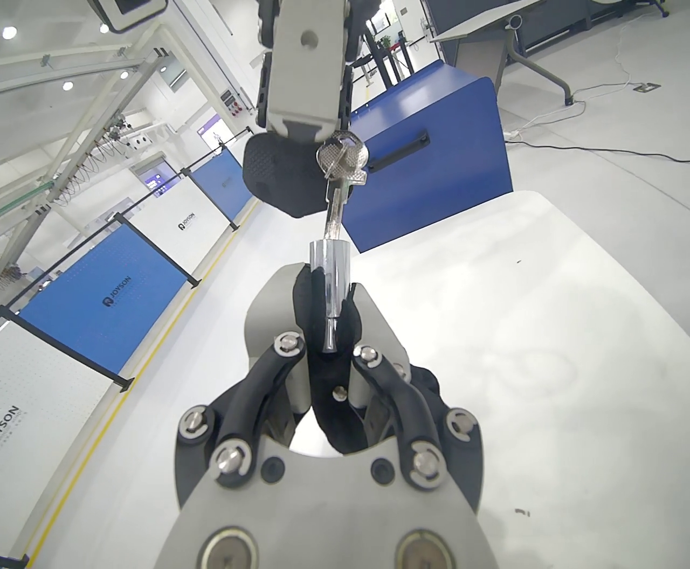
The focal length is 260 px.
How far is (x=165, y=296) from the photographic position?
9.901ft

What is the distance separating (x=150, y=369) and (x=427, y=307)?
9.065 ft

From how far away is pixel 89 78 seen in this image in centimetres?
376.8

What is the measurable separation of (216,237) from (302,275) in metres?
4.317

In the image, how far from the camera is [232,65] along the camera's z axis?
437.5 cm

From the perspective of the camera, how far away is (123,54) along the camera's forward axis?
12.457 feet

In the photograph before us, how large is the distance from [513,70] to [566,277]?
12.508 ft

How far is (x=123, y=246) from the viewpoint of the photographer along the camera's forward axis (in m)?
2.738

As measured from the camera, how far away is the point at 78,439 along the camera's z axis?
2.044 meters

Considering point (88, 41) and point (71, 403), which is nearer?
point (71, 403)

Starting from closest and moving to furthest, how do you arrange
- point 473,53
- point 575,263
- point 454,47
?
1. point 575,263
2. point 473,53
3. point 454,47

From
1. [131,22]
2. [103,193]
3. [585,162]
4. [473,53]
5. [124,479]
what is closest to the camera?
[131,22]

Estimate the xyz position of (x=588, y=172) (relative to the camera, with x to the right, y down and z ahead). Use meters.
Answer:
(1.327, -0.600, 1.224)

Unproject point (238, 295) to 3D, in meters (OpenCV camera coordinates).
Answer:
(-0.860, 0.064, 2.412)

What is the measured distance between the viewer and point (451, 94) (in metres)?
0.474

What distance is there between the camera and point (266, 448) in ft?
0.206

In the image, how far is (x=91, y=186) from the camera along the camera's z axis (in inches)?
170.26

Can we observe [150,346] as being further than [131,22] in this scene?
Yes

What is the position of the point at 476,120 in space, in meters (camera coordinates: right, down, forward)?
(0.291, -0.334, 0.493)

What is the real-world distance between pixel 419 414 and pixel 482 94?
24.48 inches

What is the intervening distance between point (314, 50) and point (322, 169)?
0.135 feet

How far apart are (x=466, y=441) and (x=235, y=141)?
20.774 feet

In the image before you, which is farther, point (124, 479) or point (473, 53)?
point (473, 53)
